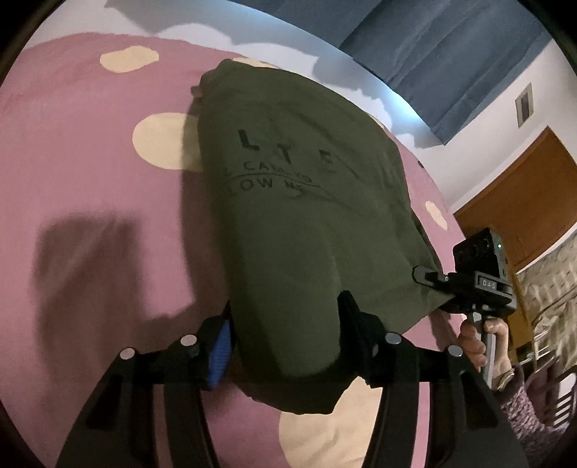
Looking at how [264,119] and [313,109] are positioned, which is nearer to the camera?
[264,119]

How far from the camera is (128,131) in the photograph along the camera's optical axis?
140 mm

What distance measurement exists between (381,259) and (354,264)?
0.037 metres

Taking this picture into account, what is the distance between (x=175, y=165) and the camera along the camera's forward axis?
153 mm

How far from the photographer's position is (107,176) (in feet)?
0.372

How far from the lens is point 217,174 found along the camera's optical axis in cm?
11.8

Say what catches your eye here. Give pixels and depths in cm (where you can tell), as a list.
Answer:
- bed (90, 201)
- green shirt (299, 230): 10.7 cm

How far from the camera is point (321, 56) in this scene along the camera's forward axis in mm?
534

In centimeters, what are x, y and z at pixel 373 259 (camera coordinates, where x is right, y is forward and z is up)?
(6.5, 16.4, -1.4)

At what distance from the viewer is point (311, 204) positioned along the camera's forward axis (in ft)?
0.415

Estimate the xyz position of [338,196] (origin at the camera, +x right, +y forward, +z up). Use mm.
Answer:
(37, 159, 34)

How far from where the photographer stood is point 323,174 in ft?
0.516

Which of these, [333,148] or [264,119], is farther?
[333,148]

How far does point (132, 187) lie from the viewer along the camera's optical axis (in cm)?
12.3

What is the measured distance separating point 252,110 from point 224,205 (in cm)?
9.6

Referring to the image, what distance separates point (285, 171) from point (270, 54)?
65.5cm

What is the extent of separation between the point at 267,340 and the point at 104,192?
0.140 metres

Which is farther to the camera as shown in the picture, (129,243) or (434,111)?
(434,111)
